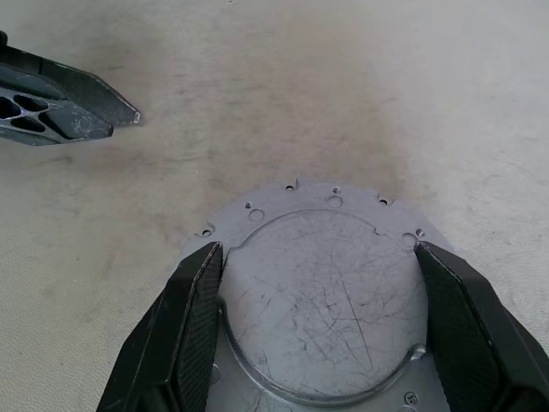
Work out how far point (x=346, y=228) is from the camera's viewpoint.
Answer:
About 108 millimeters from the camera.
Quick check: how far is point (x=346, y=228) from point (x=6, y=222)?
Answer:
Looks like 137 millimeters.
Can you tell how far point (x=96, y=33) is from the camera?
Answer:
216 millimeters or so.
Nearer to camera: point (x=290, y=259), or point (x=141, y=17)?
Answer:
I'd say point (x=290, y=259).
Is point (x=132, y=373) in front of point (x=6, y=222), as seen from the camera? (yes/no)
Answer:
Yes
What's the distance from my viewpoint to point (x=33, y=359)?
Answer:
Somewhere near 115 millimeters.
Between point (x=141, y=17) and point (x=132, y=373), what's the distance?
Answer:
~222 millimeters
